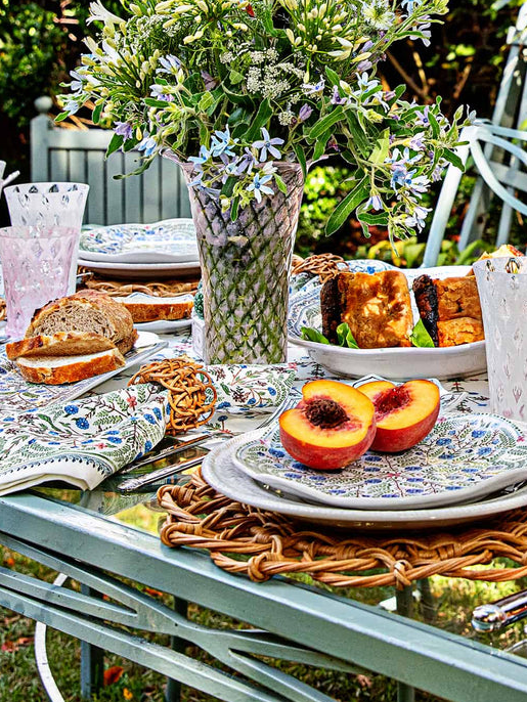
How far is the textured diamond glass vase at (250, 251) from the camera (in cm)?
150.8
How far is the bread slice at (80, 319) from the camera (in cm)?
151.2
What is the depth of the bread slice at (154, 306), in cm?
180.3
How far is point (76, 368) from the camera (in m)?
1.428
